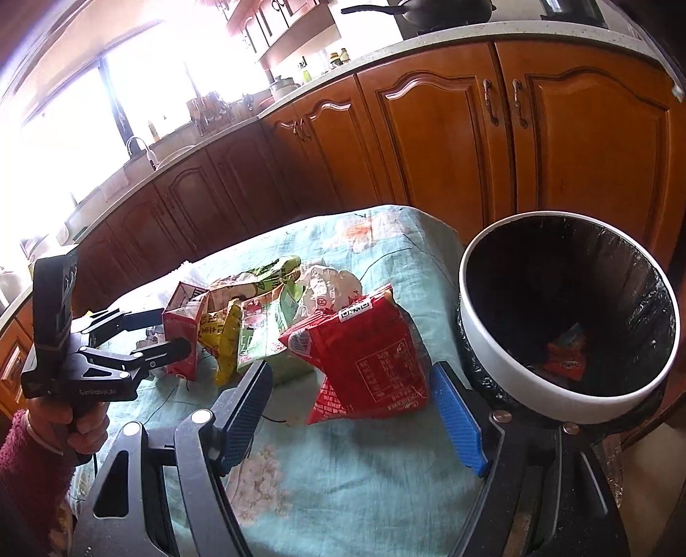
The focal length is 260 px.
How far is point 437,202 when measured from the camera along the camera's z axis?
76.1 cm

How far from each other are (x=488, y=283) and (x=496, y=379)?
10.0 centimetres

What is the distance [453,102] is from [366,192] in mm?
554

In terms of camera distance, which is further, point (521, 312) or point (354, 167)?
point (354, 167)

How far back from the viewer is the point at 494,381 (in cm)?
13.8

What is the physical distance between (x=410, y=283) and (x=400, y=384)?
0.11 m

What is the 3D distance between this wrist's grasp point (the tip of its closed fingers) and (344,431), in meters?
0.05

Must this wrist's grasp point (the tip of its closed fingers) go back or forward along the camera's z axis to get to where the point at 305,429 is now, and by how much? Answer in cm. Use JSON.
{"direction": "forward", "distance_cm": 2.1}

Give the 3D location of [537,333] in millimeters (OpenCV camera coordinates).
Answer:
(219, 47, 246)

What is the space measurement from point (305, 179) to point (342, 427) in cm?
136.8

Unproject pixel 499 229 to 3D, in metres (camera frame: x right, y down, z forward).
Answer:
(0.139, -0.059, 0.211)

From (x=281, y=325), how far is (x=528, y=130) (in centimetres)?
60.9

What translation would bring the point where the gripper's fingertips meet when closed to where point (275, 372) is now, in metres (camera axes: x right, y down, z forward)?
(-0.053, 0.020, 0.047)

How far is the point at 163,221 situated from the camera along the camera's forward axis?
1171mm

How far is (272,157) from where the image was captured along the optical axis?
1373 mm

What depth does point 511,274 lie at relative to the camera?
229 millimetres

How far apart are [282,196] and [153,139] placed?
1106mm

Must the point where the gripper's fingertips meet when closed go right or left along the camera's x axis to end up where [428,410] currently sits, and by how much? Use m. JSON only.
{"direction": "right", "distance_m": 0.044}

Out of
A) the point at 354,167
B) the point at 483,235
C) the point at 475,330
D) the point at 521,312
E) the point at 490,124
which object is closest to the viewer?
the point at 475,330

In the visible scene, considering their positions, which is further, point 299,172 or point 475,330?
point 299,172

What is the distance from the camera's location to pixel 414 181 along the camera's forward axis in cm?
77.6

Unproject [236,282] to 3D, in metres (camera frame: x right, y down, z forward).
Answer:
(-0.132, -0.013, 0.290)

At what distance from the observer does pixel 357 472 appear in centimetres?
12.0

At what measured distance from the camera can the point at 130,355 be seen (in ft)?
0.51

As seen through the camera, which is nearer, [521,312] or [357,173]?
[521,312]

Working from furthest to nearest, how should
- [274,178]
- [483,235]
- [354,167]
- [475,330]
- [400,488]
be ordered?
[274,178]
[354,167]
[483,235]
[475,330]
[400,488]

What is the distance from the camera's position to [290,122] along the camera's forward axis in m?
1.05
